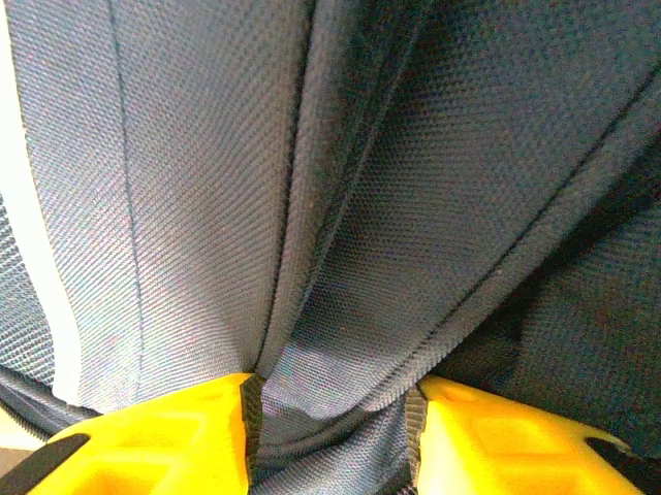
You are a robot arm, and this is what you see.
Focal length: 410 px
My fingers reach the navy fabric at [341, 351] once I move 1 mm to the right, 16 mm up and 4 mm back.
